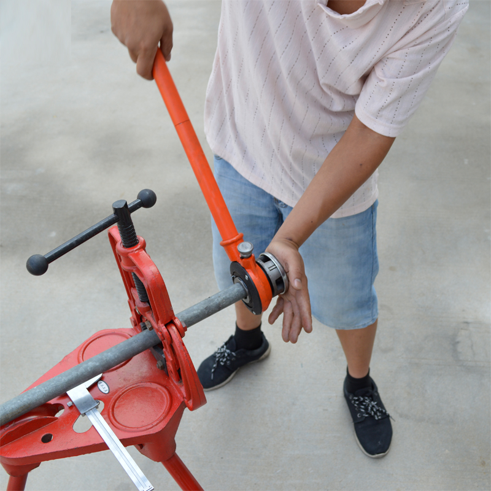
Prompt: teleop here, will the orange handle @ (208, 180) fit between the pads at 0.06 ft open? Yes or no?
Response: No.

Prompt: How wide should I open the fingers to get around the black sneaker @ (370, 421)? In feet, please. Leave out the unit.
Response: 0.3

Prompt: How far into the scene is the black sneaker @ (370, 421), counting from the camera? In feet, please. Leave out the unit.
Response: 5.8

Prompt: Find the depth of the orange handle @ (208, 180). In feet, please. Leave out the unit.
Response: 4.3

